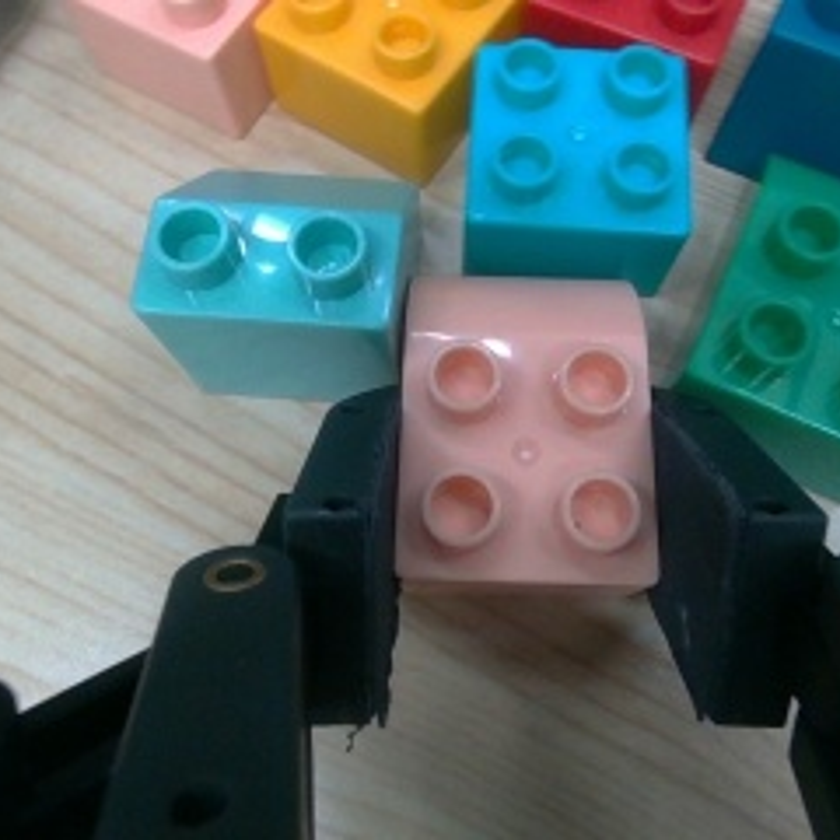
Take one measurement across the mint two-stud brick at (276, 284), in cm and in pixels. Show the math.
Actual span ≈ 2.8 cm
Endpoints: (136, 274), (398, 294)
Apparent span = √((398 − 136)² + (294 − 274)²) = 263 px
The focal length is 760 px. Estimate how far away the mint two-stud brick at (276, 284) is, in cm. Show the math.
Depth = focal length × actual span / apparent span = 760 × 2.8 / 263 = 8.1 cm
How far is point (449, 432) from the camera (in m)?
0.087
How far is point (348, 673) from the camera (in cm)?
6.9
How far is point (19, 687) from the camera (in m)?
0.104
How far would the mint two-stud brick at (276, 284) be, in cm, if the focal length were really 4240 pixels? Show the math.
Depth = focal length × actual span / apparent span = 4240 × 2.8 / 263 = 45.1 cm
